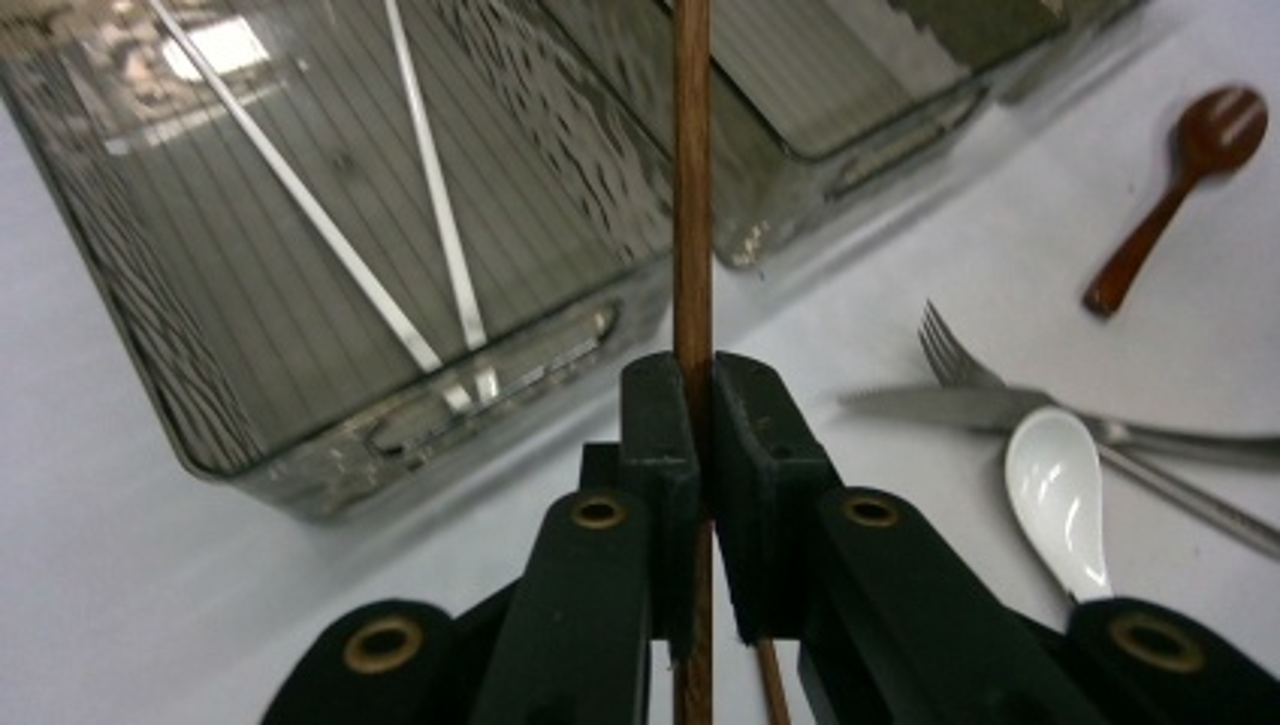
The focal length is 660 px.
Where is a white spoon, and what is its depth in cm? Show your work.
Location: (1052, 460)
Edges: (1047, 408), (1062, 580)
Apparent span = √((1062 - 1047)² + (580 - 408)²) = 173 px
True span ≈ 6.5 cm
Distance from the camera = focal length · true span / apparent span = 660 · 6.5 / 173 = 24.8 cm
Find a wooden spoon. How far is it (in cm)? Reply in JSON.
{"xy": [1224, 119], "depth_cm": 34.0}
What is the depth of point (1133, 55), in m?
0.381
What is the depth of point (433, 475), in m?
0.230
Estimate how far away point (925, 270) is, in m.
0.299
